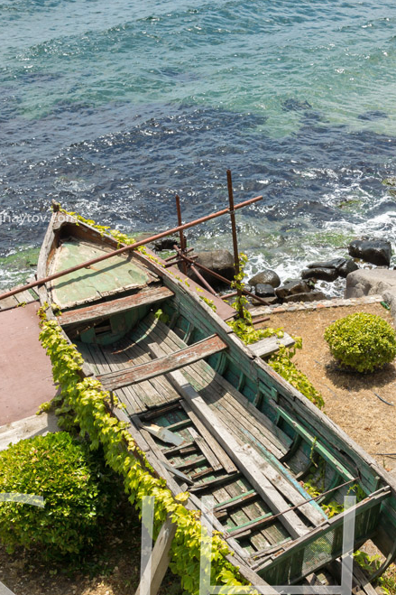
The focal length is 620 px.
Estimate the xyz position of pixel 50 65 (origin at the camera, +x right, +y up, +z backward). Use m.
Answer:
(-7.87, 12.38, -34.64)

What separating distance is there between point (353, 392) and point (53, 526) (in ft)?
22.3

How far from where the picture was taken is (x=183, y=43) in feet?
122

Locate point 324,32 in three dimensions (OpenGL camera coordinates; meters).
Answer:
(7.69, 16.00, -38.73)

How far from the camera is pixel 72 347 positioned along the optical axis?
10221 mm

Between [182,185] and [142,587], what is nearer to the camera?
[142,587]

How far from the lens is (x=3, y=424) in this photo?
10.6 metres

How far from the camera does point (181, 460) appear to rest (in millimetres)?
9109

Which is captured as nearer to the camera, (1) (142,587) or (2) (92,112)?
(1) (142,587)

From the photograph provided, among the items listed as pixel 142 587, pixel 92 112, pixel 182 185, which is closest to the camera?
pixel 142 587

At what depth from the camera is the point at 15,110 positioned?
30026mm

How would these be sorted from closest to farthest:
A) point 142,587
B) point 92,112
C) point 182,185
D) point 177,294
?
point 142,587, point 177,294, point 182,185, point 92,112

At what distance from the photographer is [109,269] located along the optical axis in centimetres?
1290

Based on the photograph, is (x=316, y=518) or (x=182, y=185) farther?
(x=182, y=185)

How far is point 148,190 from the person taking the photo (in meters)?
24.2

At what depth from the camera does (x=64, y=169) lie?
25.5 meters

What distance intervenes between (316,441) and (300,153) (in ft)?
65.7

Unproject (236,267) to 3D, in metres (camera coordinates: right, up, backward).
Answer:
(0.82, 0.62, -13.18)

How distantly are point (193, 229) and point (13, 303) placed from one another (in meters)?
8.97

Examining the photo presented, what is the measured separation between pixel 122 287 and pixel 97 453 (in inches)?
153

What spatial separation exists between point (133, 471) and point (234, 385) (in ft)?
8.86

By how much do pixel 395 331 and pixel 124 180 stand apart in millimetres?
13934

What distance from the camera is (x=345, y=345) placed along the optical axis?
500 inches
